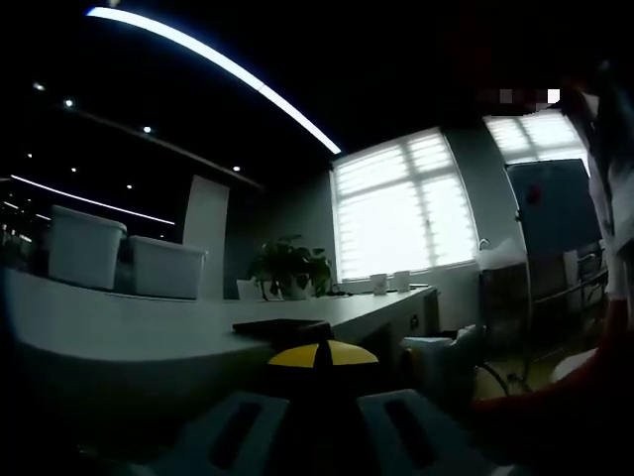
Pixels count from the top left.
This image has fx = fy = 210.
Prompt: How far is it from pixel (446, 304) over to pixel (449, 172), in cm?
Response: That's roughly 149.6 centimetres.

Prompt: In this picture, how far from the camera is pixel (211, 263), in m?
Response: Around 2.802 metres.

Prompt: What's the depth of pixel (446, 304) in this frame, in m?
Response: Looks like 1.774 metres.

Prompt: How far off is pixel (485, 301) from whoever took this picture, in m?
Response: 1.396 metres.

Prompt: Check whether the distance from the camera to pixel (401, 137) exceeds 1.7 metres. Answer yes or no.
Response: yes

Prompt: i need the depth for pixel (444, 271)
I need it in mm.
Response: Its depth is about 1864 millimetres.

